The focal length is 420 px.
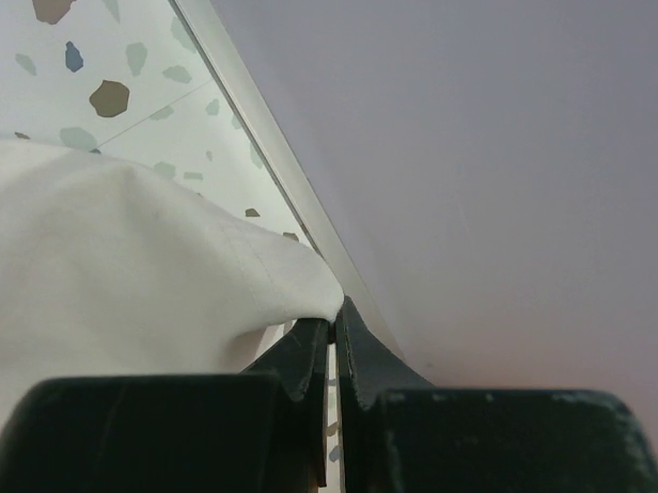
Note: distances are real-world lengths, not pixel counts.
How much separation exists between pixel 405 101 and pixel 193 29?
0.117m

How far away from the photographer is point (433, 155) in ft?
0.684

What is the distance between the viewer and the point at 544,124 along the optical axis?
0.546 ft

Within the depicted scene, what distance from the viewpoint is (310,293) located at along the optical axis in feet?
0.448

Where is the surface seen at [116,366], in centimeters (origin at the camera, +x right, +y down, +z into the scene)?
(-9.0, 5.1, 17.8)

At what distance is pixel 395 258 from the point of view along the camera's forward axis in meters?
0.283

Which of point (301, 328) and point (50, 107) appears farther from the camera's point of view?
point (50, 107)

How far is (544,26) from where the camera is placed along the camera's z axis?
0.144 meters

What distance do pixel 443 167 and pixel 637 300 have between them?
11.5 centimetres

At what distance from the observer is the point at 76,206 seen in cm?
16.9

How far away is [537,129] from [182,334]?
6.67 inches

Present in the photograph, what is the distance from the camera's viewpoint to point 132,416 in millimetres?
32

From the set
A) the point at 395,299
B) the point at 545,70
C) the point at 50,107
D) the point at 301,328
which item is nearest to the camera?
the point at 301,328

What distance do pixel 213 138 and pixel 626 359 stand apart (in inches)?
10.27

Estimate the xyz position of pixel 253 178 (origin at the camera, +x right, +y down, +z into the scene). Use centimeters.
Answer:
(-4.4, -4.0, 24.8)

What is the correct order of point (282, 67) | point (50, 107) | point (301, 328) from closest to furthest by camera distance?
point (301, 328) < point (50, 107) < point (282, 67)

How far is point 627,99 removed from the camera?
14.5cm

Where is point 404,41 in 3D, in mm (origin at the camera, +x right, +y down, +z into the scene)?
(32, -87, 178)

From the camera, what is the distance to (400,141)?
0.705 feet

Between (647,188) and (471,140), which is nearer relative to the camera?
(647,188)

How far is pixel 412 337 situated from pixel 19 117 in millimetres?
288

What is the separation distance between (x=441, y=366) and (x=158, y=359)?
9.63 inches
